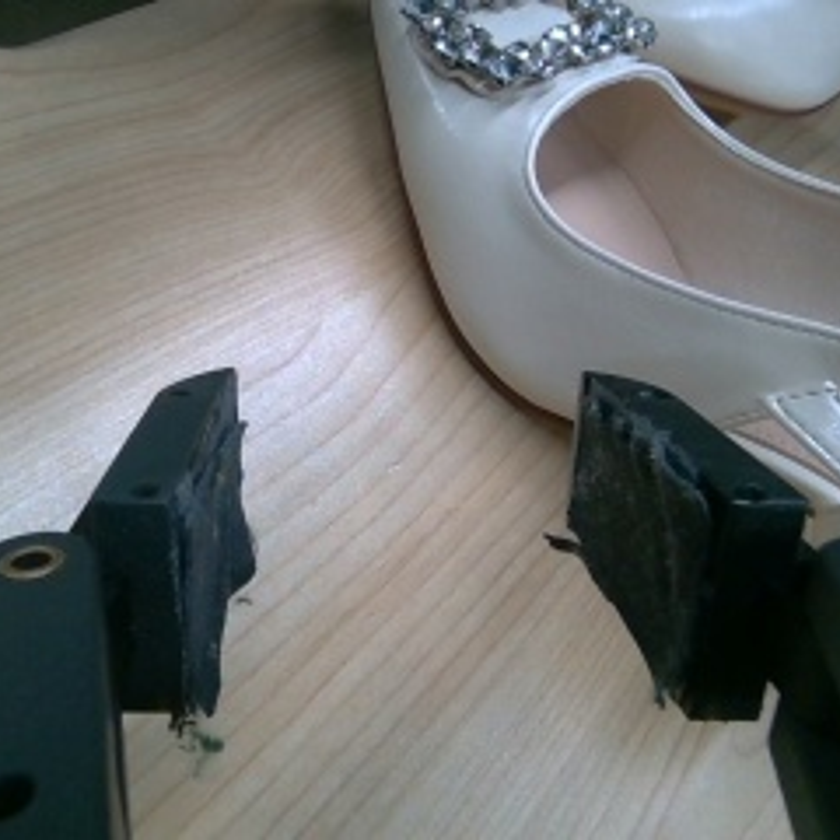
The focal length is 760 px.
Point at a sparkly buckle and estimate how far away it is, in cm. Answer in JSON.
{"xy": [596, 43], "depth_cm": 17.2}
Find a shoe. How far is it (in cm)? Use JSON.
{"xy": [712, 246], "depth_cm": 19.1}
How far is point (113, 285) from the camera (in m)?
0.16
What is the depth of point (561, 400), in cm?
16.5
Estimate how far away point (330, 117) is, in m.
0.20
